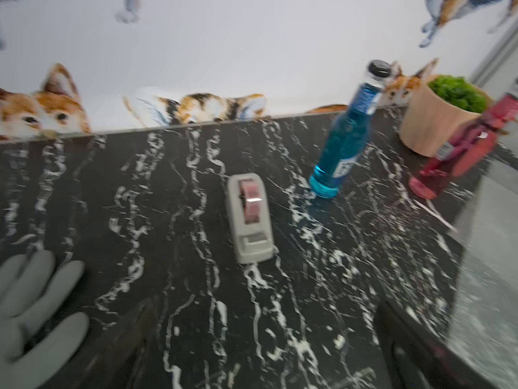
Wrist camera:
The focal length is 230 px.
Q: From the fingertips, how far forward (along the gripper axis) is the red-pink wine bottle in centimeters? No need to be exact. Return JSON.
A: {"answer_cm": 26}
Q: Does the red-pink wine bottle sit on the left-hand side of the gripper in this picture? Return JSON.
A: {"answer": false}
